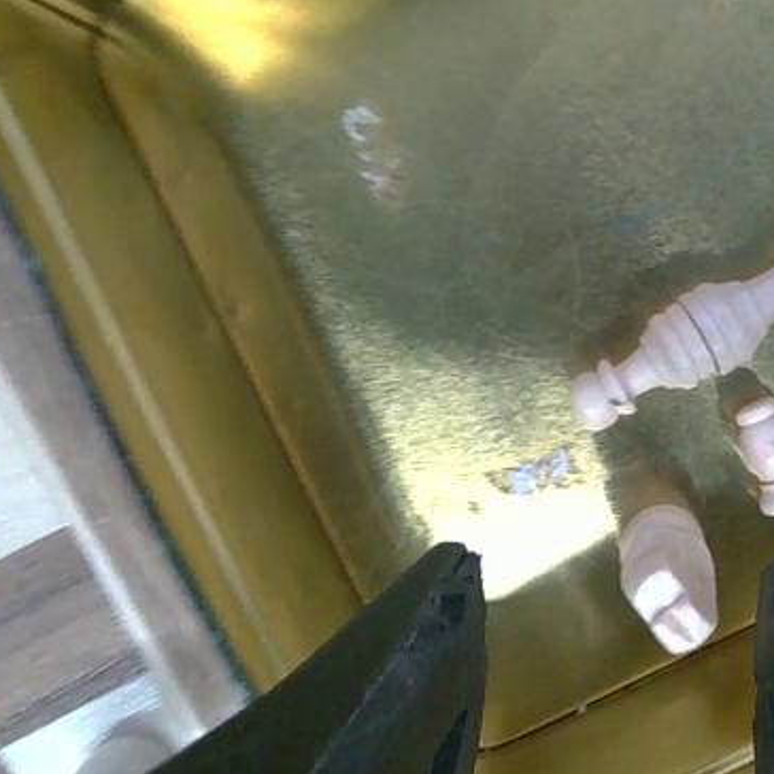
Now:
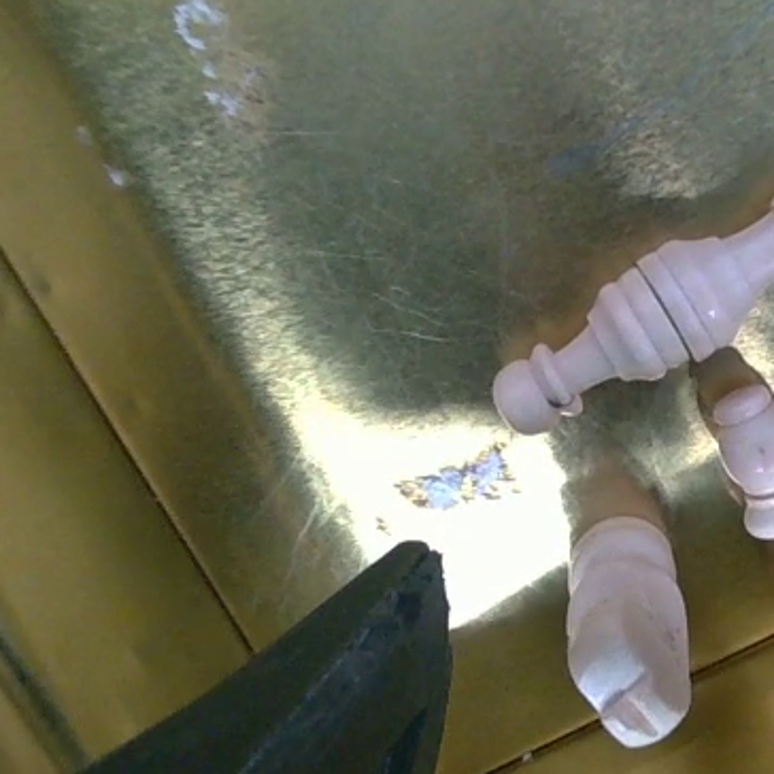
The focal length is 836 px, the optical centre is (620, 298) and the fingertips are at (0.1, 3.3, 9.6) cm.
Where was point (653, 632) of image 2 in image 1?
[690, 572]
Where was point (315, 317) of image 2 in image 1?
[432, 340]
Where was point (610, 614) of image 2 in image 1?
[657, 552]
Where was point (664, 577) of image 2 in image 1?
[697, 542]
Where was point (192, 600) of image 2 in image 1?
[327, 559]
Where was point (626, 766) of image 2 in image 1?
[668, 698]
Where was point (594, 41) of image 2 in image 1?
[646, 138]
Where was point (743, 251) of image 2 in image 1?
[757, 291]
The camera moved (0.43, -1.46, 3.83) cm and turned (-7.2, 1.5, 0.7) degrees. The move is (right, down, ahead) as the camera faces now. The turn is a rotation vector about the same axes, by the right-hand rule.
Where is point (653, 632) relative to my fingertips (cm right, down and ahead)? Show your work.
Match in image 1: (690, 572)
Lens distortion: small
Corrected for the turn = (690, 572) rotated by (7.2, -1.5, -0.7) degrees = (669, 459)
Shift in y = 459 - 632 = -173 px
Pixels from centre = 459 - 298 = 161 px
Depth = (focal length * move down - pixels from centre * move ahead) / shift = (836 * (-1.46) - 161 * 3.83) / (-173) = (-1220.56 - 616.63) / (-173) = -1837.19 / (-173) = 10.6 cm
Right of the camera = (x - centre x) * depth / focal length = (653 - 620) * 10.6 / 836 = 0.4 cm
Down from the camera = (y - centre y) * depth / focal length = (632 - 298) * 10.6 / 836 = 4.2 cm
Offset = (right, down, depth) - fingertips = (0.4, 4.2, 10.6) - (0.1, 3.3, 9.6) = (0.3, 0.9, 1.0) cm
Would the fingertips close on that exact spot? maybe
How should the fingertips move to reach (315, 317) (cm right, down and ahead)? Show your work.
Match in image 1: (432, 340)
Lens distortion: small
Corrected for the turn = (432, 340) rotated by (7.2, -1.5, -0.7) degrees = (408, 237)
Shift in x = 408 - 315 = 93 px
Pixels from centre = 408 - 620 = -212 px
Depth = (focal length * move right - pixels from centre * move ahead) / shift = (836 * 0.43 - (-212) * 3.83) / 93 = (359.48 - (-811.96)) / 93 = 1171.44 / 93 = 12.6 cm
Right of the camera = (x - centre x) * depth / focal length = (315 - 620) * 12.6 / 836 = -4.6 cm
Down from the camera = (y - centre y) * depth / focal length = (317 - 298) * 12.6 / 836 = 0.3 cm
Offset = (right, down, depth) - fingertips = (-4.6, 0.3, 12.6) - (0.1, 3.3, 9.6) = (-4.7, -3.0, 3.0) cm
Would the fingertips close on that exact spot? no
